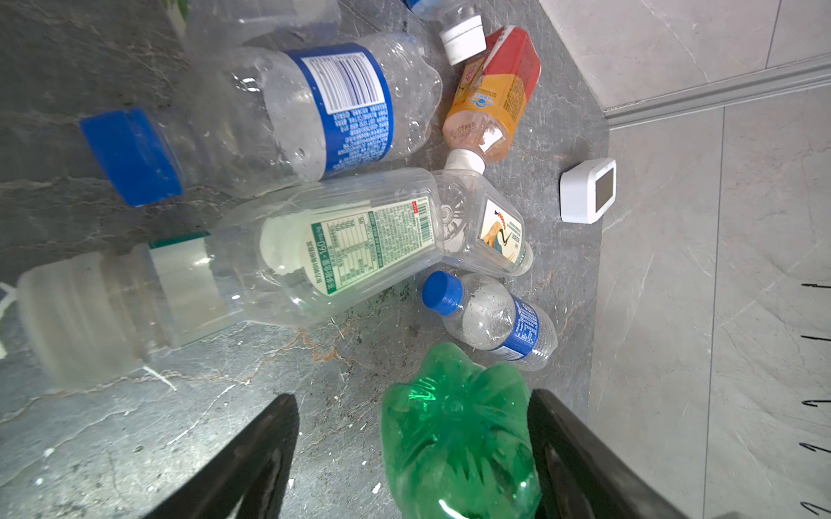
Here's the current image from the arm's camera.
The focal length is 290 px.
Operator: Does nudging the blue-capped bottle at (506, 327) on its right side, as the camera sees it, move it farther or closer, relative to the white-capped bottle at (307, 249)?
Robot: closer
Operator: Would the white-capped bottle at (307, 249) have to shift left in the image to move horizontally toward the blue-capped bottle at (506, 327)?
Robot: no
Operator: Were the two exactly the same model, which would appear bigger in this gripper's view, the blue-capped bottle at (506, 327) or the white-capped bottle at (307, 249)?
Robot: the white-capped bottle
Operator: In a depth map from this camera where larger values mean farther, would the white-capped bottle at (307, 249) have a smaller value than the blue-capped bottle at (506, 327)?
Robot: yes
